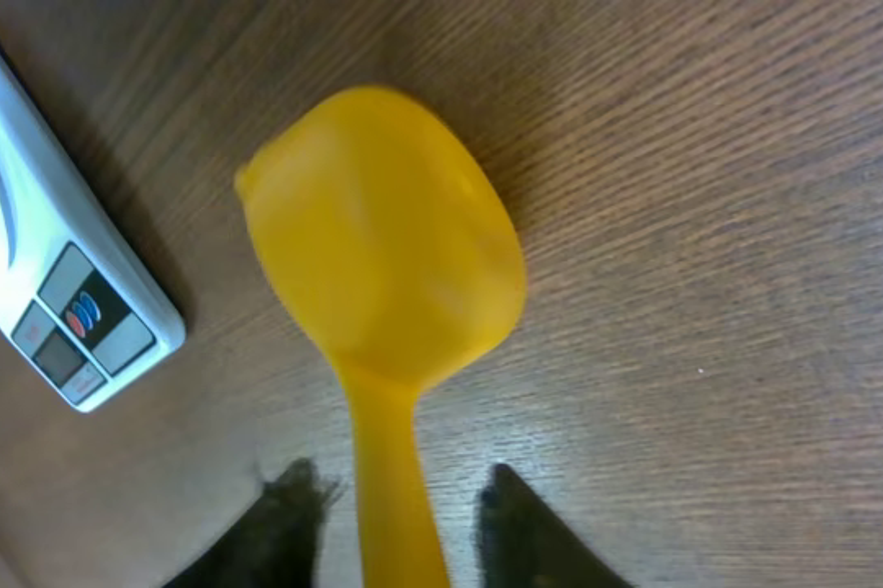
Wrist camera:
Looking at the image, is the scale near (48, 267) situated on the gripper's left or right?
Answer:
left
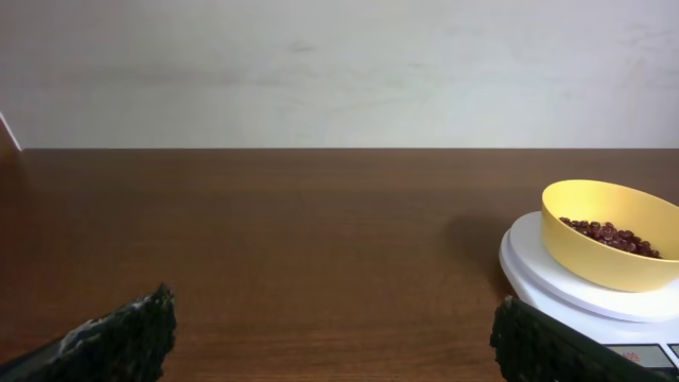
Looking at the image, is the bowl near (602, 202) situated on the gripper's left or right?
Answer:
right
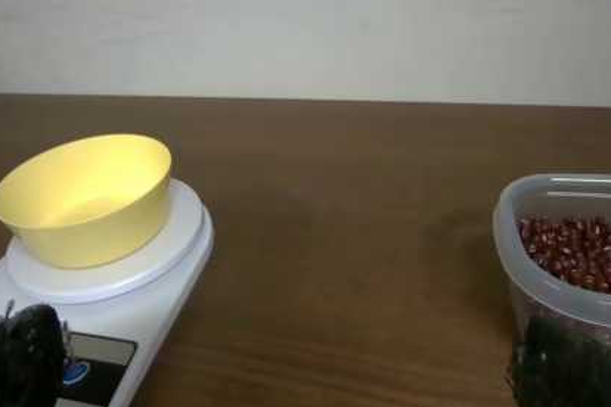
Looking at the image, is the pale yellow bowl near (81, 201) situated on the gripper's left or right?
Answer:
left
